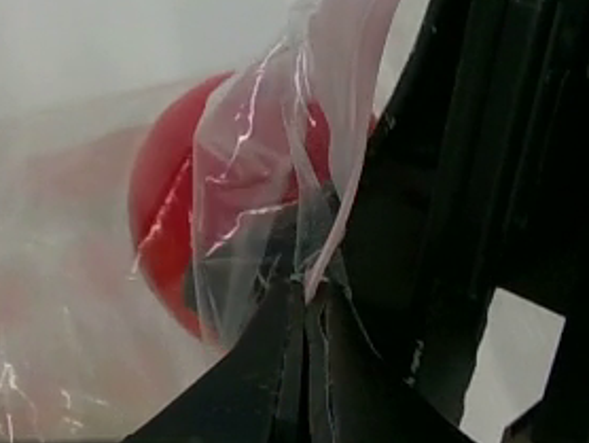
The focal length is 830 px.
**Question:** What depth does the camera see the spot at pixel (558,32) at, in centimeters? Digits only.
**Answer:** 11.4

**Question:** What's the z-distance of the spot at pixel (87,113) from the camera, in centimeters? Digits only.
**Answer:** 36.0

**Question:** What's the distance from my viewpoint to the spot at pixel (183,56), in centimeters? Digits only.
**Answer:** 38.9

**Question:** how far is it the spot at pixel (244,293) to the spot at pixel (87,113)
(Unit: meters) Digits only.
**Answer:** 0.204

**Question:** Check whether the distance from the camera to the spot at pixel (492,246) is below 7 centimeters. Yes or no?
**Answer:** No.

